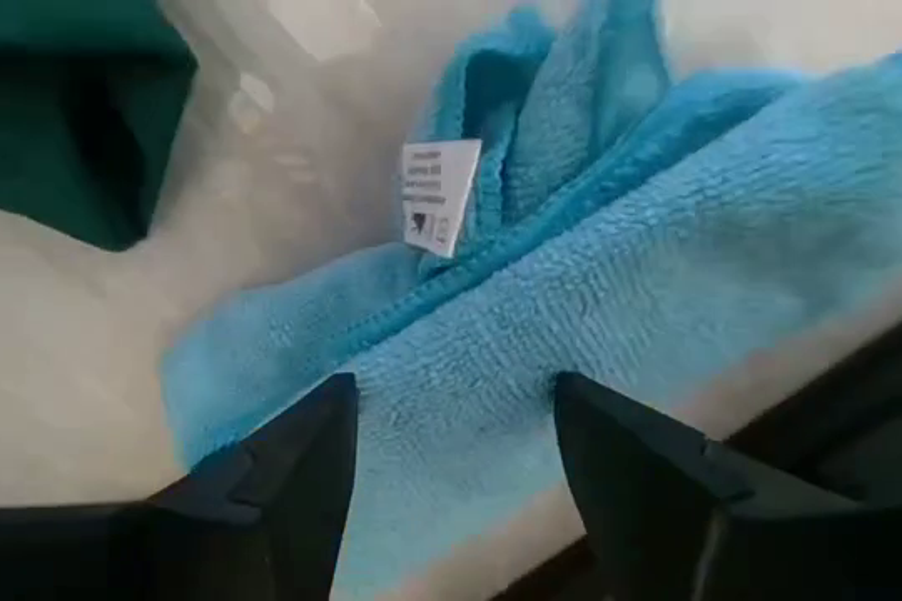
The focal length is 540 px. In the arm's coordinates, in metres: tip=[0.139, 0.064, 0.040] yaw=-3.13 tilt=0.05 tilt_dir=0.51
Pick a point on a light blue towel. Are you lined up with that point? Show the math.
Light blue towel: pixel (568, 334)
Where the gripper would land: (456, 384)
Gap right in the image ≈ 0.023 m
Gap up in the image ≈ 0.011 m
Image right, in the arm's axes = (cos(yaw), sin(yaw)) = (cos(-3.13), sin(-3.13)) = (-1.000, -0.012)
Image up, in the arm's axes = (-sin(yaw), cos(yaw)) = (0.012, -1.000)
Move = gap right × image right + gap up × image up = 0.023 × (-1.000, -0.012) + 0.011 × (0.012, -1.000) = (-0.023, -0.011) m
Goal = tip + move = (0.139, 0.064) + (-0.023, -0.011) = (0.116, 0.053) m
Length of the move = √((-0.023)² + (-0.011)²) = 0.025 m
Lined up (within 0.02 m)? 0.025 ≥ 0.02, so no
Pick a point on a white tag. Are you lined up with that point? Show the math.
White tag: pixel (440, 176)
Where the gripper would land: (456, 384)
Gap right in the image ≈ -0.005 m
Gap up in the image ≈ 0.041 m
Image right, in the arm's axes = (cos(yaw), sin(yaw)) = (cos(-3.13), sin(-3.13)) = (-1.000, -0.012)
Image up, in the arm's axes = (-sin(yaw), cos(yaw)) = (0.012, -1.000)
Move = gap right × image right + gap up × image up = -0.005 × (-1.000, -0.012) + 0.041 × (0.012, -1.000) = (0.005, -0.041) m
Goal = tip + move = (0.139, 0.064) + (0.005, -0.041) = (0.144, 0.023) m
Length of the move = √(0.005² + (-0.041)²) = 0.041 m
Lined up (within 0.02 m)? 0.041 ≥ 0.02, so no
